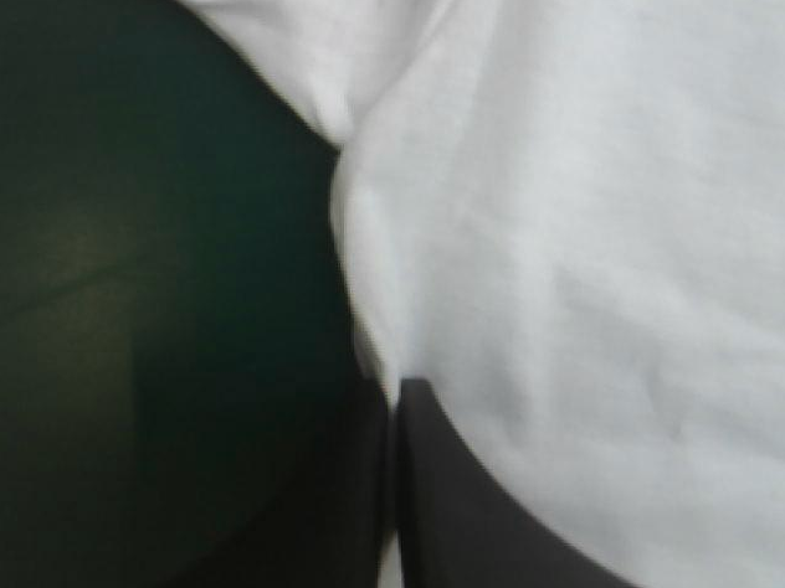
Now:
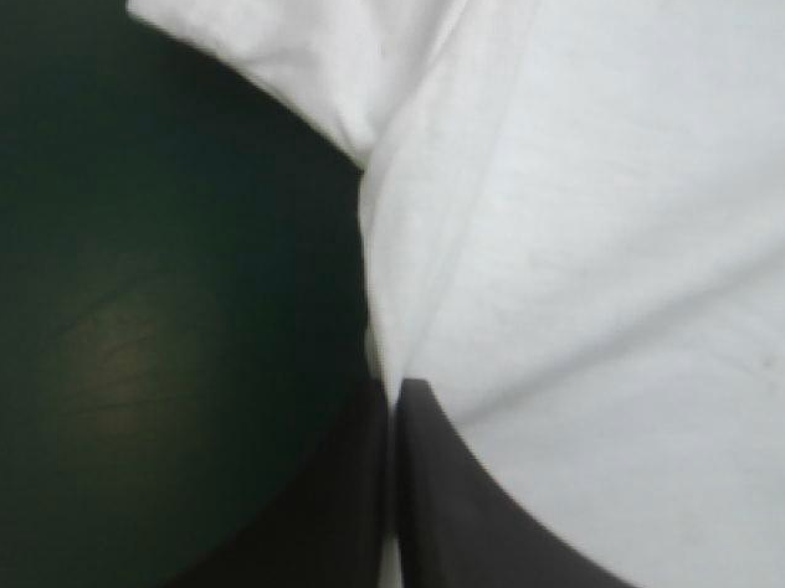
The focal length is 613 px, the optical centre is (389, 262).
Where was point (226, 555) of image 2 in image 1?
on the gripper
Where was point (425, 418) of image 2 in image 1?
on the gripper
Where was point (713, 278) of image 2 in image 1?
out of view
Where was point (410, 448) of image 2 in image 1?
on the gripper
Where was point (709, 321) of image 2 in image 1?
out of view
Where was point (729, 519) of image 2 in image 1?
out of view
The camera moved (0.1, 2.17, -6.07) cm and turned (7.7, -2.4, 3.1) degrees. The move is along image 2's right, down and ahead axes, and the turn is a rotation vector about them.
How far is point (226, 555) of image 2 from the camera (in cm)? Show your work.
In image 1: it moves with the camera, so can't triangulate
Estimated depth ~ 6.4 cm
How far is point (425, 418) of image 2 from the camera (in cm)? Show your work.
In image 1: it moves with the camera, so can't triangulate
Estimated depth ~ 9.8 cm
